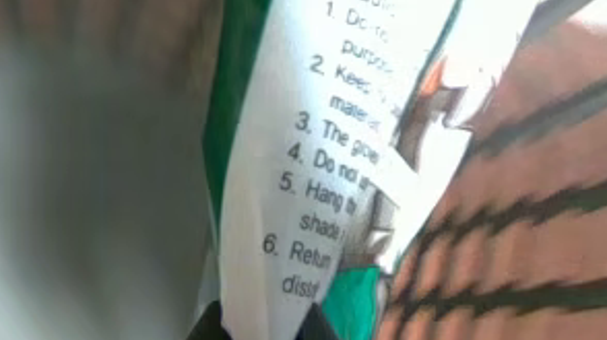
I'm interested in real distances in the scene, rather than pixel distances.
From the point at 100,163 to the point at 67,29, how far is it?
76 mm

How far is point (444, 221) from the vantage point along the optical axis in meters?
0.319

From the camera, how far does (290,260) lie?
0.081 meters

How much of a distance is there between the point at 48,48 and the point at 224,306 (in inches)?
12.21

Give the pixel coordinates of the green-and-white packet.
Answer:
(360,81)

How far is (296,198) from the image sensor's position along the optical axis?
8.1 cm

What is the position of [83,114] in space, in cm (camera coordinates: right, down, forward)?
(-12.4, -3.1, 36.9)

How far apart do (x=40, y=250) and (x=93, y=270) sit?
30mm

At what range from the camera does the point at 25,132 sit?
13.99 inches

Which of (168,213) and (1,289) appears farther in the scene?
(168,213)

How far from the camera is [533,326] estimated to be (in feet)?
0.811

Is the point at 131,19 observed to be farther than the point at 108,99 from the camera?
No

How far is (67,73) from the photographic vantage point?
36.8cm

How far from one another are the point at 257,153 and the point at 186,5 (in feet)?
0.813

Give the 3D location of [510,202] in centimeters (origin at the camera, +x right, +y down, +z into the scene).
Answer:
(8.4, 1.3, 28.5)

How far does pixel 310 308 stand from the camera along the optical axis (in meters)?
0.085

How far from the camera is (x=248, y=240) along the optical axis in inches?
3.16
